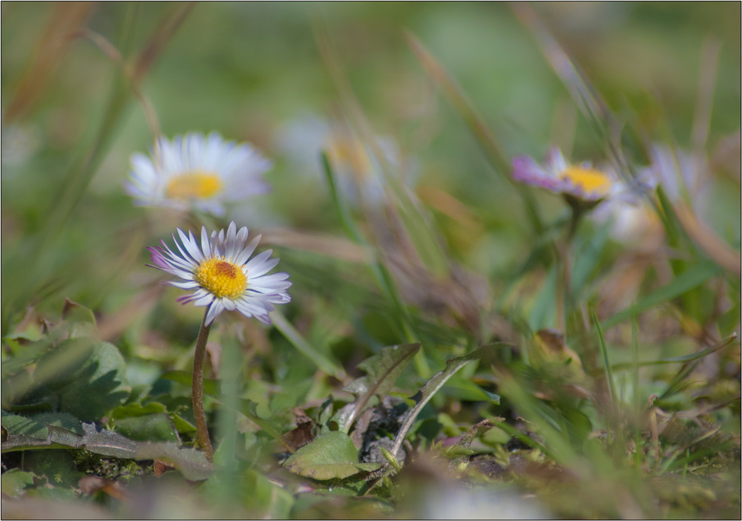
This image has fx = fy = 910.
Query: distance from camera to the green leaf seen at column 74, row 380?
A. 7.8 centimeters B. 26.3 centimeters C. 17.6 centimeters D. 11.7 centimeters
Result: D
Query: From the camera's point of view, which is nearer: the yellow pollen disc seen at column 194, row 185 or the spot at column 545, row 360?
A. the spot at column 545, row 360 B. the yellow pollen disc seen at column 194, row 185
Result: A
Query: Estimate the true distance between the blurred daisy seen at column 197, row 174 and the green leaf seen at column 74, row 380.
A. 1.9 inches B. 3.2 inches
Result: A
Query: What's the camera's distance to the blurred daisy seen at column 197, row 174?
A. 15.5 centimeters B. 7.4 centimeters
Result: A
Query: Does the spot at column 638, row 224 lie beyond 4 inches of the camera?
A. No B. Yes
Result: B
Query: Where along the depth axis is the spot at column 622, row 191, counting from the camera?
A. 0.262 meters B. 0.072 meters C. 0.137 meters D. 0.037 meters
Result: C
